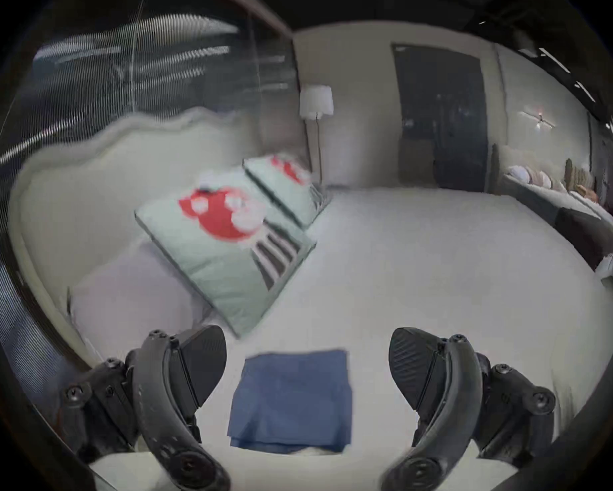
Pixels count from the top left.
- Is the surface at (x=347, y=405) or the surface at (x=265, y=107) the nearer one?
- The surface at (x=347, y=405).
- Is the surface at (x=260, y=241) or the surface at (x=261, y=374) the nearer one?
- The surface at (x=261, y=374).
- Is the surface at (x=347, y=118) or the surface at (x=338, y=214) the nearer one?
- The surface at (x=338, y=214).
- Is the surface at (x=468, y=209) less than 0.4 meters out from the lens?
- No.
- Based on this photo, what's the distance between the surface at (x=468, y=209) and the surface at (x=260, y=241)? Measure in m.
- 1.039 meters.
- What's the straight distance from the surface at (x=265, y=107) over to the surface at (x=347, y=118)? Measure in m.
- 1.326 meters.
